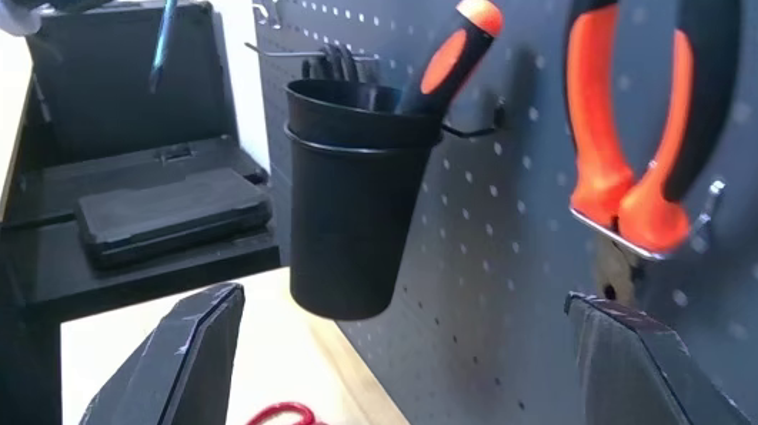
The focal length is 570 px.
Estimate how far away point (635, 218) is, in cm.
19.1
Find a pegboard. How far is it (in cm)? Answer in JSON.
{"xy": [468, 348], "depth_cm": 38.8}
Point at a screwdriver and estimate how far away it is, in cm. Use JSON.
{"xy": [474, 23], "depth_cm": 24.8}
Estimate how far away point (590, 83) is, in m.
0.192
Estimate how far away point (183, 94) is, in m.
1.581
